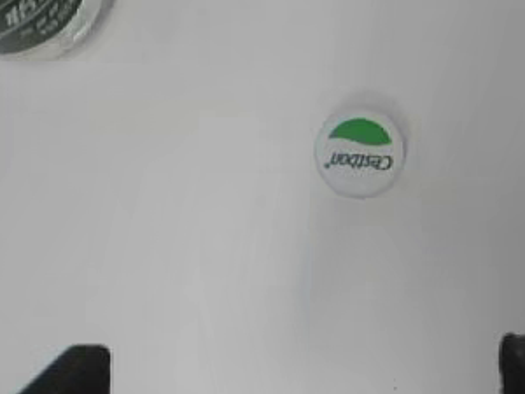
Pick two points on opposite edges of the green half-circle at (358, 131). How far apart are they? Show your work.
True size ≈ 1.8 cm
Edges: (333, 131), (385, 131)
Apparent size = 385 - 333 = 52 px
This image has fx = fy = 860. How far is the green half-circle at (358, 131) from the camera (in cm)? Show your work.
Depth = focal length × true size / apparent size = 860 × 1.8 / 52 = 29.8 cm
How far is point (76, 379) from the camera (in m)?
0.104
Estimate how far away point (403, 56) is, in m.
0.308
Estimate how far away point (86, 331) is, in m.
0.318
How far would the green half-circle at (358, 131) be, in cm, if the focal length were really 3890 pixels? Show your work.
Depth = focal length × true size / apparent size = 3890 × 1.8 / 52 = 134.7 cm
